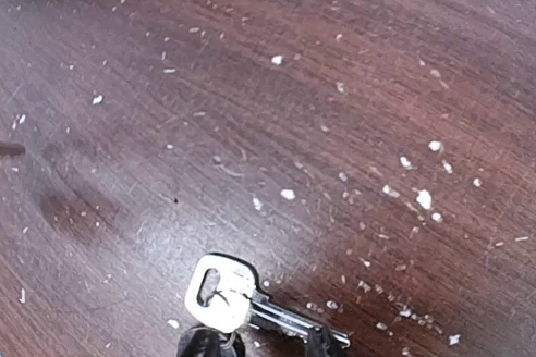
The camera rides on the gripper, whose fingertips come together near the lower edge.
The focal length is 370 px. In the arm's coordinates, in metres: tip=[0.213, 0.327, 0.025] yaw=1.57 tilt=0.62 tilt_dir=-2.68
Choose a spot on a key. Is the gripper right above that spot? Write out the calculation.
Key: at (226, 300)
Going straight down, the gripper lands at: (276, 328)
Error right in the image: about -0.016 m
Error up in the image: about 0.008 m
Image right, in the arm's axes = (cos(yaw), sin(yaw)) = (cos(1.57), sin(1.57)) = (0.001, 1.000)
Image up, in the arm's axes = (-sin(yaw), cos(yaw)) = (-1.000, 0.001)
Move = error right * image right + error up * image up = -0.016 * (0.001, 1.000) + 0.008 * (-1.000, 0.001) = (-0.008, -0.016) m
Goal = tip + move = (0.213, 0.327) + (-0.008, -0.016) = (0.205, 0.311) m
Distance to move = sqrt((-0.008)^2 + (-0.016)^2) = 0.018 m
Lined up (within 0.02 m)? 0.018 < 0.02, so yes
